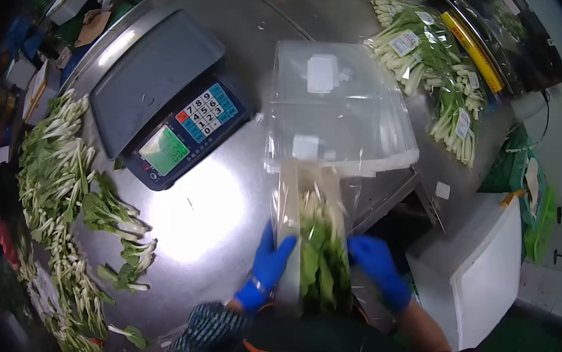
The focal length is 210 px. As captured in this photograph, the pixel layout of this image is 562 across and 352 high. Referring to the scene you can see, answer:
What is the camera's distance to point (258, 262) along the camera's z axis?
33.2 cm

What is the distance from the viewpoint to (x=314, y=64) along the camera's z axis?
46.6 centimetres

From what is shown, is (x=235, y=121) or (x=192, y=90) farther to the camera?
(x=235, y=121)

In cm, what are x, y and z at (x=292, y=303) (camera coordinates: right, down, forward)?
(1.7, 22.0, 31.5)

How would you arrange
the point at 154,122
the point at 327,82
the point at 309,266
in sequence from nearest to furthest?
the point at 309,266 → the point at 154,122 → the point at 327,82

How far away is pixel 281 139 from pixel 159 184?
0.306 metres

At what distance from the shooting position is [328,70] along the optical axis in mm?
461

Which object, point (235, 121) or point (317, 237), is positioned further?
point (235, 121)

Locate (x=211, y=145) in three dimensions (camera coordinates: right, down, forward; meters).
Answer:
(-0.155, -0.068, 0.449)

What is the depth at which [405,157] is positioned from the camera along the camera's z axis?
0.455m

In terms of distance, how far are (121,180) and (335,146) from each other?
0.582m

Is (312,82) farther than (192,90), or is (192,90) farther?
(312,82)

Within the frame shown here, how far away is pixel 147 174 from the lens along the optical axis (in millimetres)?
408

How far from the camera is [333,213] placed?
0.380 meters

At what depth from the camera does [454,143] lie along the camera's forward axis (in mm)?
442

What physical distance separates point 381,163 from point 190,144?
17.13 inches

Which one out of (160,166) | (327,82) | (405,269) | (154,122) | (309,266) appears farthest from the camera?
(405,269)

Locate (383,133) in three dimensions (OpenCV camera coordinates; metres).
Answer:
(0.246, -0.104, 0.456)

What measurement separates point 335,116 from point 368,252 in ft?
0.997

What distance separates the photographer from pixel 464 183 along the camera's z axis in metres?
0.452

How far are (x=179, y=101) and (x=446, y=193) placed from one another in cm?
70.1

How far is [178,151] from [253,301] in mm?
335

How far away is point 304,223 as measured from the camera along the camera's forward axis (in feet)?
1.189
